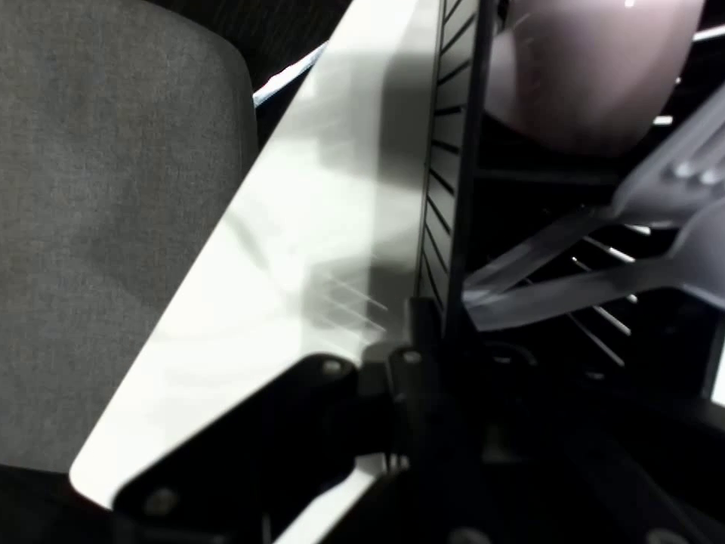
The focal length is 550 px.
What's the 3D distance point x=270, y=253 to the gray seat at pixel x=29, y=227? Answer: 363 millimetres
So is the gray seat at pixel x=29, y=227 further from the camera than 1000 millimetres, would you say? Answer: no
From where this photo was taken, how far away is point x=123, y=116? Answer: 485 millimetres
